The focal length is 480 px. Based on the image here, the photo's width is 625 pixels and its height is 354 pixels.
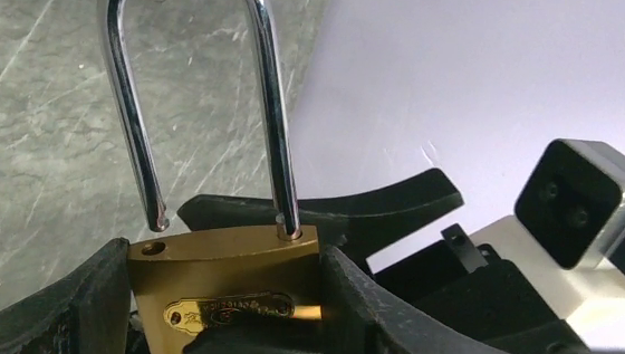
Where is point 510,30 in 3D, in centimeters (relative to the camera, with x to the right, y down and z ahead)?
(25.1, -18.7, 66.0)

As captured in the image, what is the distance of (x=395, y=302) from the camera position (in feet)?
0.330

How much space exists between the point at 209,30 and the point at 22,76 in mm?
206

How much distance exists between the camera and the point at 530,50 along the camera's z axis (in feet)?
2.139

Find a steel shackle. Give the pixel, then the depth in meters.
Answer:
(198, 59), 0.477 meters

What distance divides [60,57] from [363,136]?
1.558 ft

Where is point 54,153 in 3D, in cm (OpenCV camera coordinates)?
(-20.1, -1.9, 35.4)

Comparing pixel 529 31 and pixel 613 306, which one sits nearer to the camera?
pixel 613 306

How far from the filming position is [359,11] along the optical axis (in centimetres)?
73.4

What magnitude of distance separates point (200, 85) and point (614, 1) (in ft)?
1.633

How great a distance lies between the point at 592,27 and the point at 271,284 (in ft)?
2.088

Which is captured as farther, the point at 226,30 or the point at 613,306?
the point at 226,30

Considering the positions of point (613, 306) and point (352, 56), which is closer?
point (613, 306)

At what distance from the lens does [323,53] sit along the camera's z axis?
736mm

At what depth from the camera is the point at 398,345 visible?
0.075 m

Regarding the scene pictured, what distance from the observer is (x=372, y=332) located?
0.085m

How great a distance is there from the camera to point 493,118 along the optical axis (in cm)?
66.7

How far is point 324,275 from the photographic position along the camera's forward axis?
0.132 meters

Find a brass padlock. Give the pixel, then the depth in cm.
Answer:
(226,283), 13.2 cm
